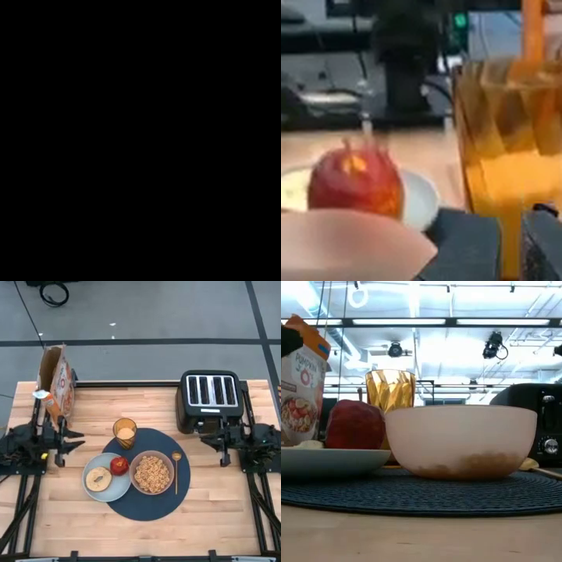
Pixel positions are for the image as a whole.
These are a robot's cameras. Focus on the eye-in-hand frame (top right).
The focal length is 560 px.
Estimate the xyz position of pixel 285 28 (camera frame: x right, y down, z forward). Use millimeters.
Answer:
(-283, -236, 1187)

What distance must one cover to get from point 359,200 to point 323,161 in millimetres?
41

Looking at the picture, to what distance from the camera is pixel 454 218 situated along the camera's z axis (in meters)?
0.496

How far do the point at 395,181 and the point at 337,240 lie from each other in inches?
2.28

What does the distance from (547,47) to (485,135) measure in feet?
0.969

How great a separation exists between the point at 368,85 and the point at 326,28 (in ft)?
1.266

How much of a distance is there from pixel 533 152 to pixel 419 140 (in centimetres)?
35.7

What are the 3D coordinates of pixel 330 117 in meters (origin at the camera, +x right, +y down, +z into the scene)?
(-0.119, -0.030, 0.747)

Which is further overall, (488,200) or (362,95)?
(362,95)

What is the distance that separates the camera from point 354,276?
1.240 feet

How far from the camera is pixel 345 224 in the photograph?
1.242 ft

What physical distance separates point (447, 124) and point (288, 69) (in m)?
0.598

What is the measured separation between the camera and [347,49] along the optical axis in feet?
3.943

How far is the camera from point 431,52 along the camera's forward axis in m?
0.734

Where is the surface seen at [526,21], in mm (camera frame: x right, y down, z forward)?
(119, -133, 615)

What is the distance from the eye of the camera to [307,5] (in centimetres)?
137.0

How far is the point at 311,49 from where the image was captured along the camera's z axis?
120.1 cm

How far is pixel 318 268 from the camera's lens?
387 mm

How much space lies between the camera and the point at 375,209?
39.1 centimetres
